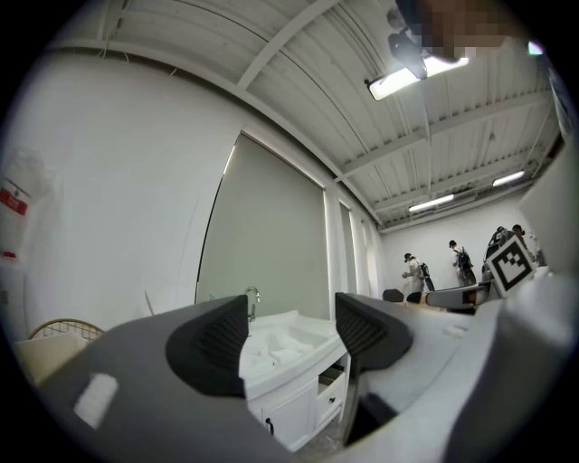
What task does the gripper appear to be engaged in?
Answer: The gripper appears to be approaching a sink unit, possibly to handle something there.
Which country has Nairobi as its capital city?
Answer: Kenya.
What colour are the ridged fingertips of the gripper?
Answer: Black.
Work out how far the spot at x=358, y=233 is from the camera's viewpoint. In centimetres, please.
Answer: roughly 255 cm
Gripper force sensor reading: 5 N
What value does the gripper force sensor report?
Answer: 5 N.
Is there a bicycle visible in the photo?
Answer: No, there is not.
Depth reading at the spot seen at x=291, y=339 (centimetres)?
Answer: roughly 61 cm
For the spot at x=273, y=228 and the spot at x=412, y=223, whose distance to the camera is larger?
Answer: the spot at x=412, y=223
